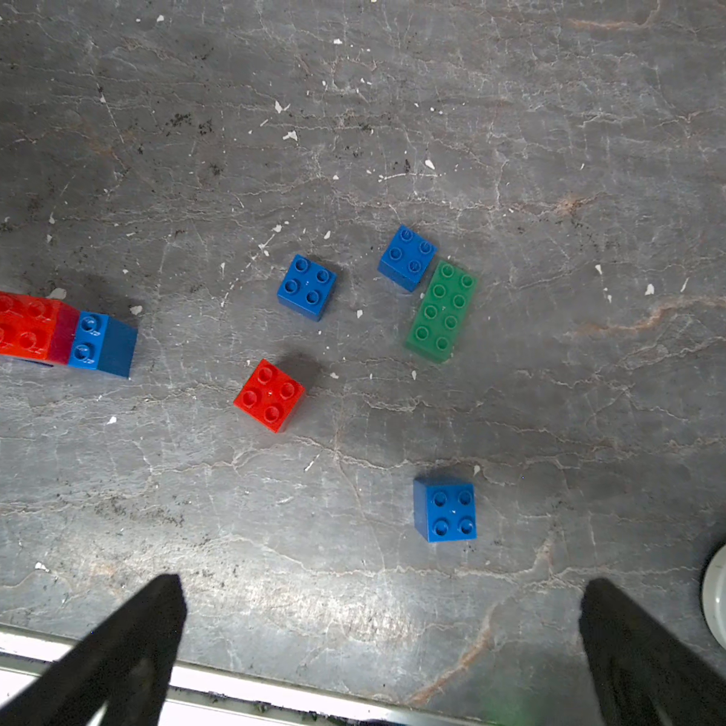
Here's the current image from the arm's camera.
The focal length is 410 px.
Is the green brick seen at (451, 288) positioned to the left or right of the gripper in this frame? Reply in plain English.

Going by the photo, right.

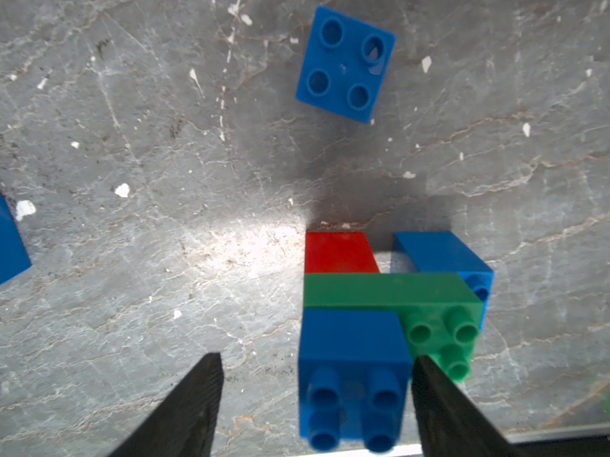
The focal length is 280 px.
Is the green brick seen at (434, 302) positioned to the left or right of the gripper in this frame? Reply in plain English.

Going by the photo, right.

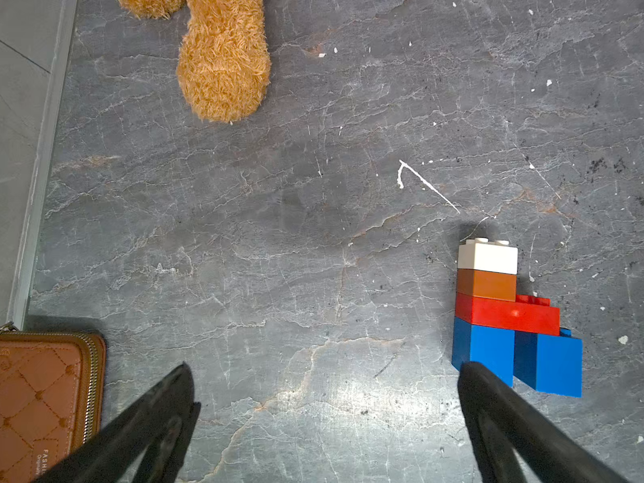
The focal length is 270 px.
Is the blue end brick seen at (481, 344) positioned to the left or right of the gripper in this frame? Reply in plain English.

Going by the photo, right.

